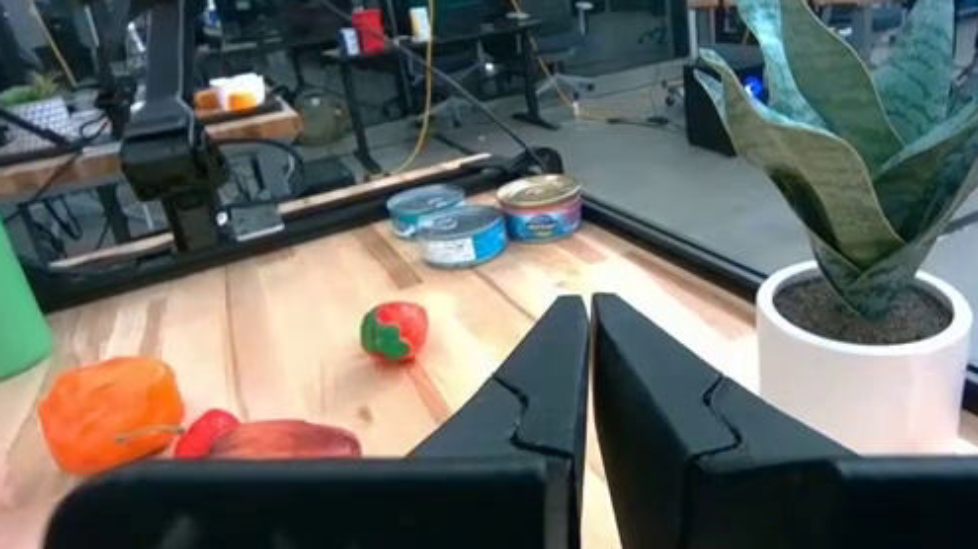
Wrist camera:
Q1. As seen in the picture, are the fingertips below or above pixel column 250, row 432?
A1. above

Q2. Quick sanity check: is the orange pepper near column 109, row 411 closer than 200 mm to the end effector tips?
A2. no

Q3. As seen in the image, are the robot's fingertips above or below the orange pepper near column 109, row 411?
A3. above

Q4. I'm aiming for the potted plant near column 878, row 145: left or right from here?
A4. right

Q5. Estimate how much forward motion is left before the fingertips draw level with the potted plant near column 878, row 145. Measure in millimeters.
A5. 159

